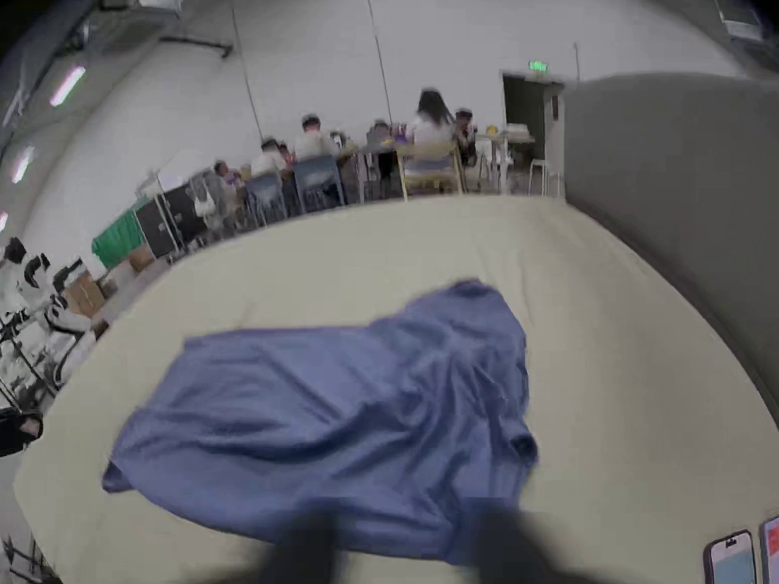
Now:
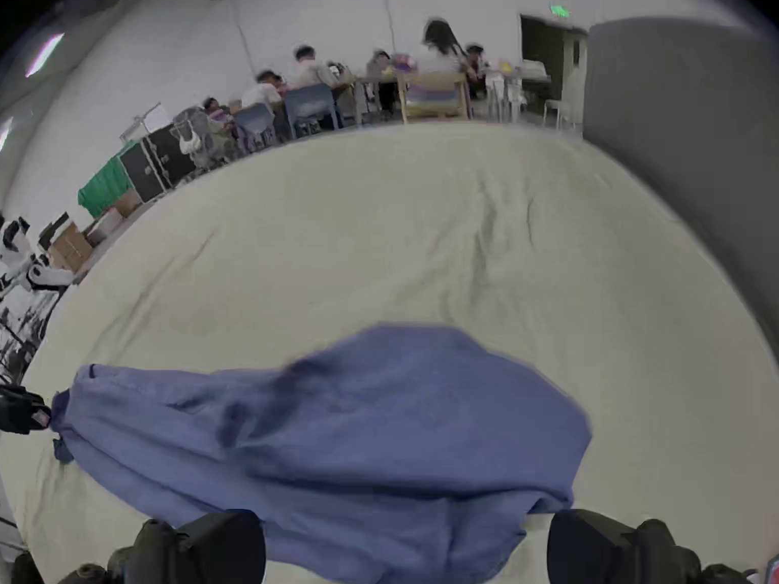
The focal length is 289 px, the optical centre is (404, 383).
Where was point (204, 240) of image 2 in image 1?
[244, 312]
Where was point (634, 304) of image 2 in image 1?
[605, 350]
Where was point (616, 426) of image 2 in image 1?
[595, 439]
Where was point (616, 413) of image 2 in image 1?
[594, 430]
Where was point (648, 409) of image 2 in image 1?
[619, 424]
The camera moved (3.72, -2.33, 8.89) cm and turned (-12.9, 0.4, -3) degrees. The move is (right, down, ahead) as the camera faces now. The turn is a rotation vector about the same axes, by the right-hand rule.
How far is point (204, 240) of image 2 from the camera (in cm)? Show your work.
Match in image 1: (244, 312)
Lens distortion: too large to triangulate
Depth ≈ 41.7 cm
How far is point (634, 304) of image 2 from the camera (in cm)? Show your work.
Match in image 1: (605, 350)
Lens distortion: too large to triangulate
Depth ≈ 23.8 cm
